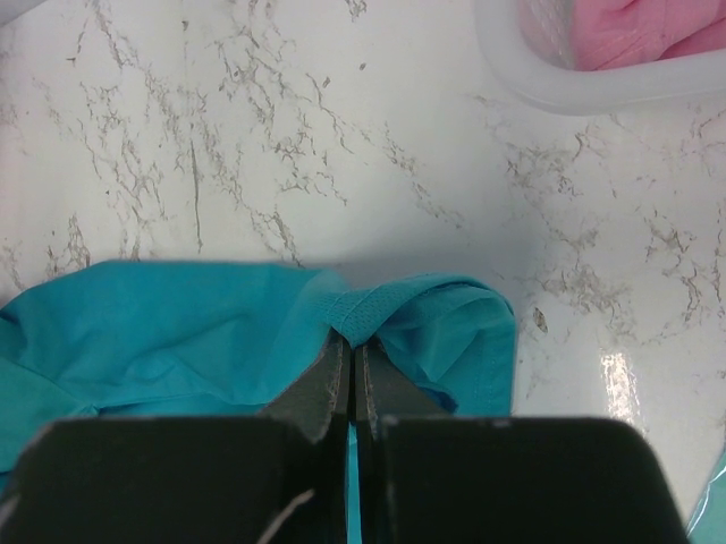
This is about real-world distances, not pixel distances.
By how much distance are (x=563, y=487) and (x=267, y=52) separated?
0.346 m

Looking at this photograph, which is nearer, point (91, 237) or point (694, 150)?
point (694, 150)

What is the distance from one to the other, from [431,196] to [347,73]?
0.338 ft

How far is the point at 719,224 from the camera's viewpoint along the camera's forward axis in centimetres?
20.6

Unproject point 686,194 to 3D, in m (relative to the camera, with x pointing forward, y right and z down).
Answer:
(0.212, 0.157, -0.038)

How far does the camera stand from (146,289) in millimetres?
353

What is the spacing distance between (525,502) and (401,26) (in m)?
0.299

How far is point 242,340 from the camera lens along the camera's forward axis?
31.9 centimetres

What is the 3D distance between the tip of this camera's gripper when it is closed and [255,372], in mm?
192

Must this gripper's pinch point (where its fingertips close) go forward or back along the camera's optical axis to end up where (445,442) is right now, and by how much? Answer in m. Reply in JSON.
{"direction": "back", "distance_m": 0.116}

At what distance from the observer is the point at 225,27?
1.100 ft

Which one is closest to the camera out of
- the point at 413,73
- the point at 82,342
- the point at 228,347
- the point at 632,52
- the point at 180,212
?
the point at 632,52

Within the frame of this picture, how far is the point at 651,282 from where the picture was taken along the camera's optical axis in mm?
217

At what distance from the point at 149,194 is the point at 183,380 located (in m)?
0.156

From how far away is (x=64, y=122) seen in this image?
1.361ft

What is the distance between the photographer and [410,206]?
0.887 feet

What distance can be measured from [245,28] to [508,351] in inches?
11.50

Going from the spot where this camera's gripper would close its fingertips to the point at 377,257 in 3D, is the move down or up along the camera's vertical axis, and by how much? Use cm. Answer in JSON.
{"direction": "up", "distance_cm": 3.0}

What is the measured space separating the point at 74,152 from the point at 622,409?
0.475 metres

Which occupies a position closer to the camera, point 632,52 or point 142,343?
point 632,52

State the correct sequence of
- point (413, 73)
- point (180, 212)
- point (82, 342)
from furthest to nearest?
point (82, 342) → point (180, 212) → point (413, 73)

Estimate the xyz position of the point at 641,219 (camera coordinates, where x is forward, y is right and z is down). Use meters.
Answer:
(0.219, 0.140, -0.027)

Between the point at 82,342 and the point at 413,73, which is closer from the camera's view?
the point at 413,73

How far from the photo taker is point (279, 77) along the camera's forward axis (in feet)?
1.026

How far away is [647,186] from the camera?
21.9cm

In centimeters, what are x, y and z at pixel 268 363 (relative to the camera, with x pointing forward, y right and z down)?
(31.7, -6.6, 6.4)

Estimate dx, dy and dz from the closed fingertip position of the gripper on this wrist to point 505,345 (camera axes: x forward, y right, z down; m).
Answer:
(0.080, 0.077, 0.016)
